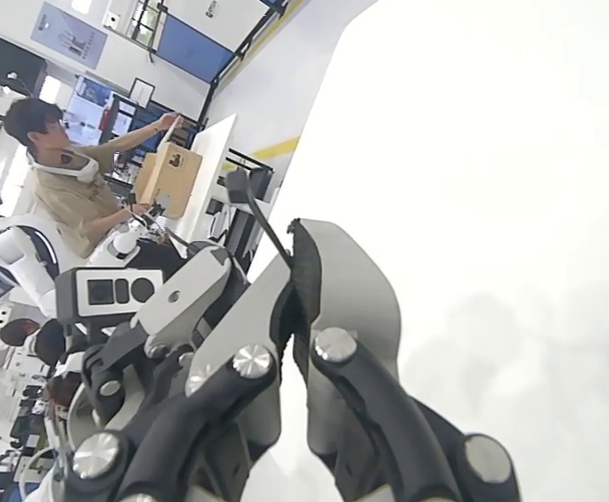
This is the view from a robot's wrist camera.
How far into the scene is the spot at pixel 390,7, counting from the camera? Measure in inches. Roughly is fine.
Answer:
~21 inches.
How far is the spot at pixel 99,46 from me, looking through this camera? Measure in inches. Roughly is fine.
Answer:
~156 inches.
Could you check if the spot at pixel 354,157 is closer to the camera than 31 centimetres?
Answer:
No.
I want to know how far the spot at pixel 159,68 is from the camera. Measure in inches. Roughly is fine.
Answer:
~173 inches.
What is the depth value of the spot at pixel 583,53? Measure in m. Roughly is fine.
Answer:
~0.26 metres.
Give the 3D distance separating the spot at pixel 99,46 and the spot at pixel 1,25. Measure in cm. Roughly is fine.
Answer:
~82 centimetres.
